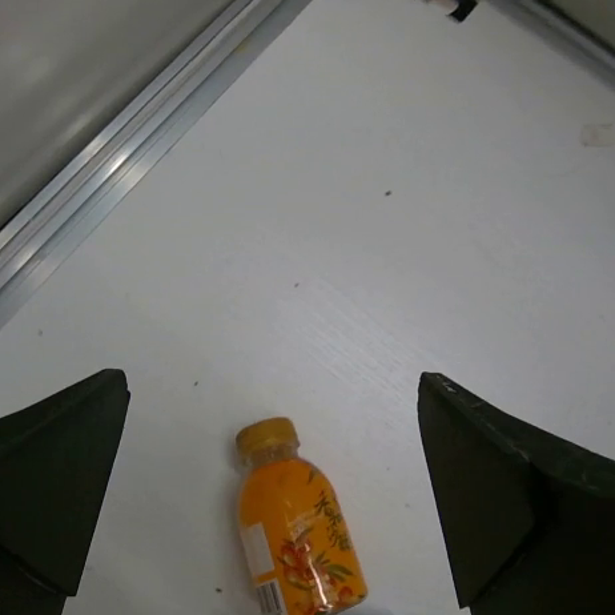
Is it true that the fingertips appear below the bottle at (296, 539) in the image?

no

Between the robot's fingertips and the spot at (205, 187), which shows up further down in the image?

the robot's fingertips

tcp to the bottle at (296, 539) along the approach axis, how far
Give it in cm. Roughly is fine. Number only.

1

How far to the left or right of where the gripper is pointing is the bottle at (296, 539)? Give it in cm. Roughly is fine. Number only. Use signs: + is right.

1

